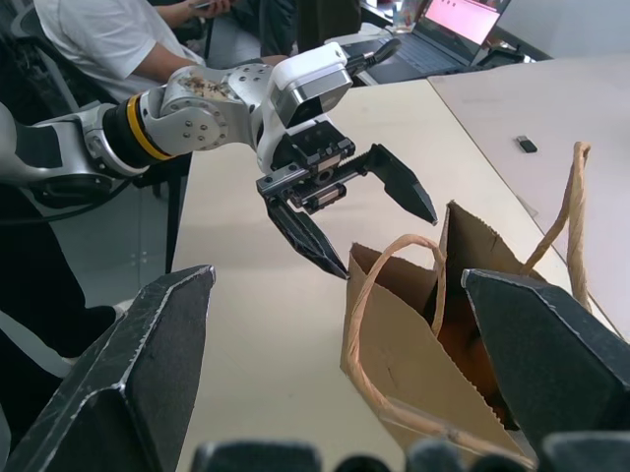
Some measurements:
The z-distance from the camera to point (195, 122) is 30.5 centimeters.
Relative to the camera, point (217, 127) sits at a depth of 30.8 centimeters.
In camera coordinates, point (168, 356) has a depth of 7.1 centimeters.
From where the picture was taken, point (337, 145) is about 25.9 centimeters away.
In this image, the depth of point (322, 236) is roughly 24.2 centimeters.
